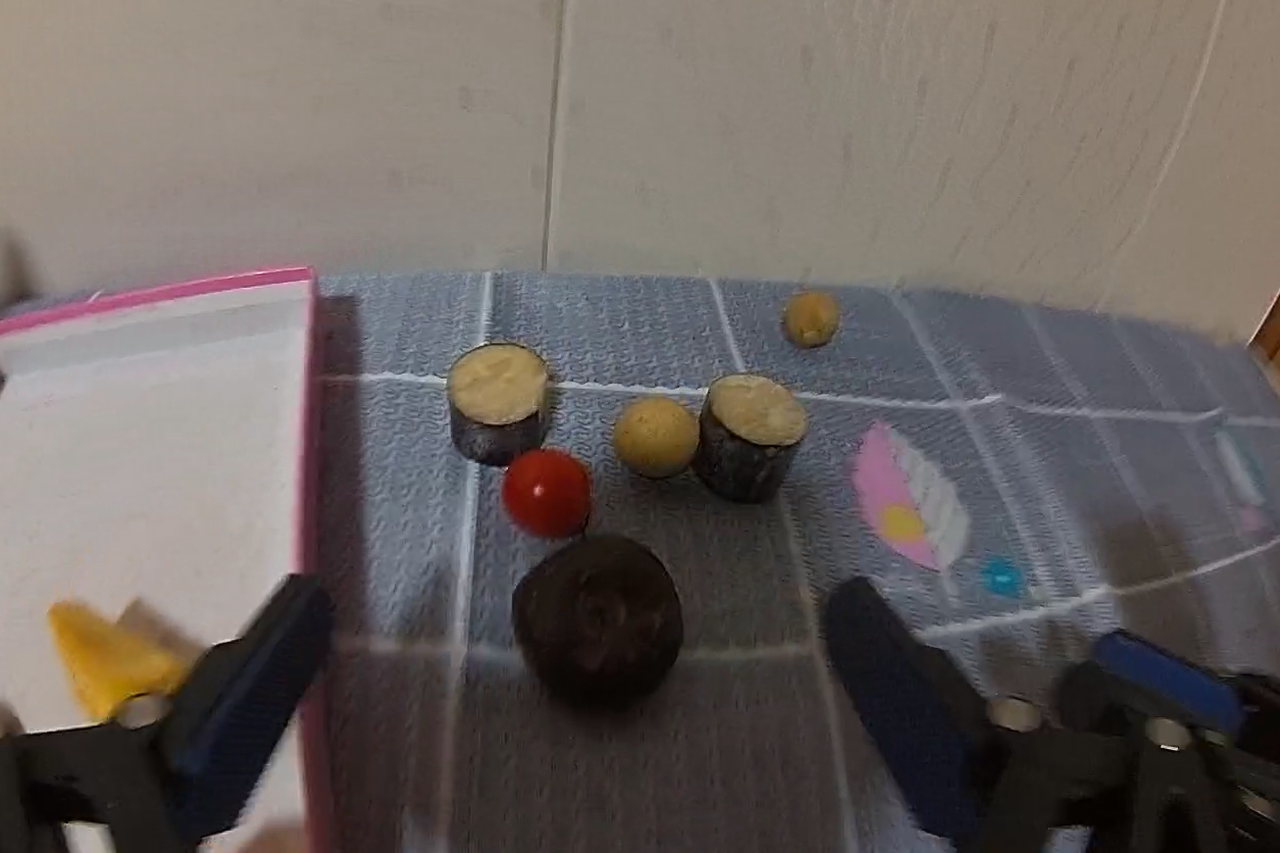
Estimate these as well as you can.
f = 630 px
**Question:** The yellow fruit at pixel (x=658, y=436) vs the dark round fruit at pixel (x=595, y=611): which is smaller in real life?
**Answer:** yellow fruit

**Question:** To put the pink-rimmed tray at pixel (x=119, y=454) where the dark round fruit at pixel (x=595, y=611) is, should it go right or left in the photo?
**Answer:** right

**Question:** In terms of the image's left and right, which way does the pink-rimmed tray at pixel (x=119, y=454) go to reach the yellow fruit at pixel (x=658, y=436)?
**Answer:** right

**Question:** Taking the dark round fruit at pixel (x=595, y=611) as the starting point, is the yellow fruit at pixel (x=658, y=436) up or down in the frame?
**Answer:** up

